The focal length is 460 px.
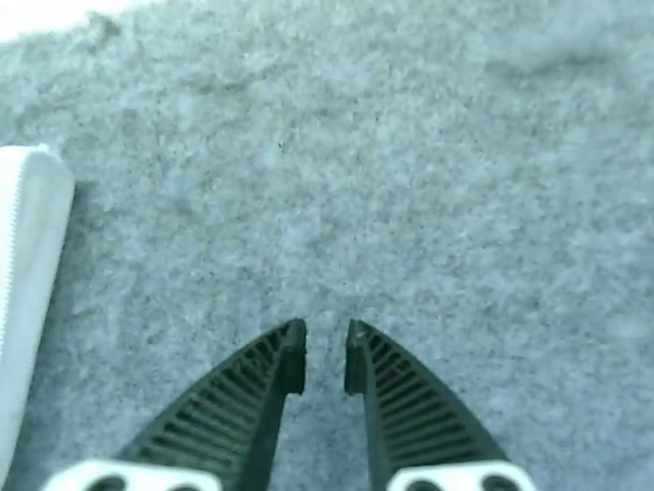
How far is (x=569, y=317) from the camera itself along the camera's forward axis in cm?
12.7

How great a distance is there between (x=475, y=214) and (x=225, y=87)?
0.096 meters

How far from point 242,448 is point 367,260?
0.071 meters

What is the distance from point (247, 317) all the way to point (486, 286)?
73 millimetres

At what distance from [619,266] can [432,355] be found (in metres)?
0.057

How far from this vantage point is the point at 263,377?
0.104 m

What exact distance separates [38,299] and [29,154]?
0.149ft

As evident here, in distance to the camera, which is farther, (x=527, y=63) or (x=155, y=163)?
(x=155, y=163)

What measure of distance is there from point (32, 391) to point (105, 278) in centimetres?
4.5

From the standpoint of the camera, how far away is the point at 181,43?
0.554 feet

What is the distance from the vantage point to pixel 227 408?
0.094 metres

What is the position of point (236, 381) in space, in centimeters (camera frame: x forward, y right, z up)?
(10.3, -2.3, -3.0)

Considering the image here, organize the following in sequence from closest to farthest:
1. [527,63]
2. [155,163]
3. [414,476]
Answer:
[414,476] < [527,63] < [155,163]

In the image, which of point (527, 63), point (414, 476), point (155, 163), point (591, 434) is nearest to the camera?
point (414, 476)

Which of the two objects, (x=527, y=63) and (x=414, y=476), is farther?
(x=527, y=63)

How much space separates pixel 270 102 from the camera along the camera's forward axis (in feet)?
0.515

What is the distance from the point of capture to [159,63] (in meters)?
0.169

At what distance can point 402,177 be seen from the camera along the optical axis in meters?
0.143

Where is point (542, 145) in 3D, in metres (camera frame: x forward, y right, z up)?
(0.137, 0.060, 0.030)

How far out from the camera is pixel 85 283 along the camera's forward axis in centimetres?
15.9

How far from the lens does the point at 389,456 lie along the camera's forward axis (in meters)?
0.082

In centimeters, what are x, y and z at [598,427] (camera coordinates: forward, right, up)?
(12.1, 6.8, -4.7)

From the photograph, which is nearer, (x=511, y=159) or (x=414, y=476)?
(x=414, y=476)
